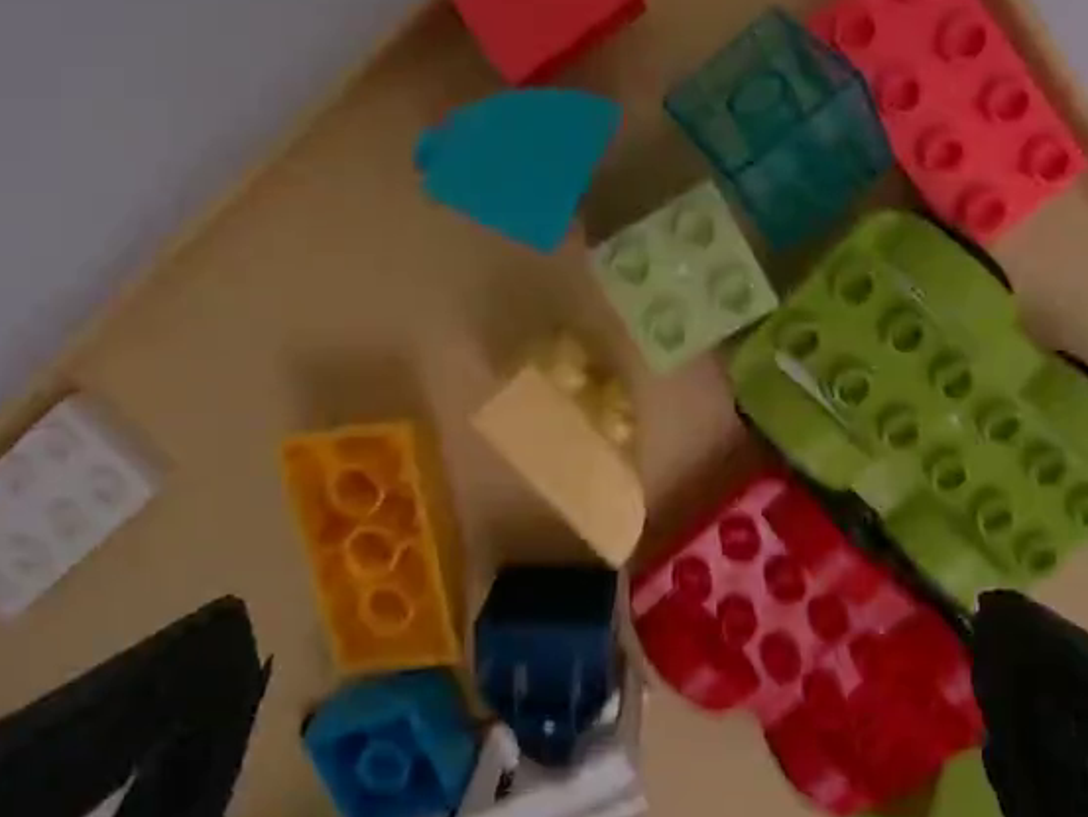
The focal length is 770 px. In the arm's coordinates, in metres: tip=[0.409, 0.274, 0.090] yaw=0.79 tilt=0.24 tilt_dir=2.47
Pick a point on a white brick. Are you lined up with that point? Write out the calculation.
White brick: pixel (54, 502)
Where the gripper would land: (624, 432)
Gap right in the image ≈ -0.152 m
Gap up in the image ≈ -0.027 m
Image right, in the arm's axes = (cos(yaw), sin(yaw)) = (cos(0.79), sin(0.79)) = (0.704, 0.710)
Image up, in the arm's axes = (-sin(yaw), cos(yaw)) = (-0.710, 0.704)
Move = gap right * image right + gap up * image up = -0.152 * (0.704, 0.710) + (-0.027) * (-0.710, 0.704) = (-0.088, -0.127) m
New position = tip + move = (0.409, 0.274) + (-0.088, -0.127) = (0.321, 0.147) m
Distance to move = sqrt((-0.088)^2 + (-0.127)^2) = 0.155 m
Lined up (within 0.02 m)? 0.155 >= 0.02, so no
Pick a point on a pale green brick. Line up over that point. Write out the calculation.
Pale green brick: pixel (685, 274)
Where the gripper would land: (624, 432)
Gap right in the image ≈ 0.014 m
Gap up in the image ≈ 0.035 m
Image right, in the arm's axes = (cos(yaw), sin(yaw)) = (cos(0.79), sin(0.79)) = (0.704, 0.710)
Image up, in the arm's axes = (-sin(yaw), cos(yaw)) = (-0.710, 0.704)
Move = gap right * image right + gap up * image up = 0.014 * (0.704, 0.710) + 0.035 * (-0.710, 0.704) = (-0.015, 0.035) m
New position = tip + move = (0.409, 0.274) + (-0.015, 0.035) = (0.394, 0.309) m
Distance to move = sqrt((-0.015)^2 + 0.035^2) = 0.038 m
Already lined up (within 0.02 m)? 0.038 >= 0.02, so no
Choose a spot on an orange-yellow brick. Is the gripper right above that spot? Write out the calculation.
Orange-yellow brick: pixel (376, 548)
Where the gripper would land: (624, 432)
Gap right in the image ≈ -0.061 m
Gap up in the image ≈ -0.032 m
Image right, in the arm's axes = (cos(yaw), sin(yaw)) = (cos(0.79), sin(0.79)) = (0.704, 0.710)
Image up, in the arm's axes = (-sin(yaw), cos(yaw)) = (-0.710, 0.704)
Move = gap right * image right + gap up * image up = -0.061 * (0.704, 0.710) + (-0.032) * (-0.710, 0.704) = (-0.020, -0.066) m
New position = tip + move = (0.409, 0.274) + (-0.020, -0.066) = (0.389, 0.208) m
Distance to move = sqrt((-0.020)^2 + (-0.066)^2) = 0.069 m
Lined up (within 0.02 m)? 0.069 >= 0.02, so no
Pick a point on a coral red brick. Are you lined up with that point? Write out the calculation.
Coral red brick: pixel (951, 83)
Where the gripper would land: (624, 432)
Gap right in the image ≈ 0.071 m
Gap up in the image ≈ 0.076 m
Image right, in the arm's axes = (cos(yaw), sin(yaw)) = (cos(0.79), sin(0.79)) = (0.704, 0.710)
Image up, in the arm's axes = (-sin(yaw), cos(yaw)) = (-0.710, 0.704)
Move = gap right * image right + gap up * image up = 0.071 * (0.704, 0.710) + 0.076 * (-0.710, 0.704) = (-0.004, 0.104) m
New position = tip + move = (0.409, 0.274) + (-0.004, 0.104) = (0.405, 0.378) m
Distance to move = sqrt((-0.004)^2 + 0.104^2) = 0.104 m
Lined up (within 0.02 m)? 0.104 >= 0.02, so no
